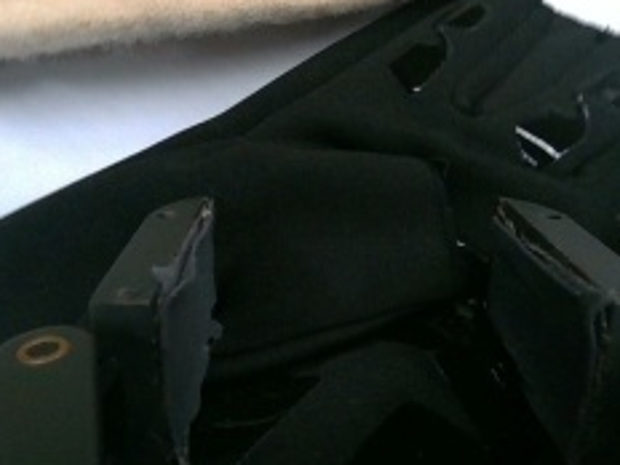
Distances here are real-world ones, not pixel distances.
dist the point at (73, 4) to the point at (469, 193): 0.084 m
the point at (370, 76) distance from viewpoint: 0.115 m
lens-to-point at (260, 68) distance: 0.136 m
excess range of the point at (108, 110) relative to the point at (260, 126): 0.021 m
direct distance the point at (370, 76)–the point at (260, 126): 0.025 m
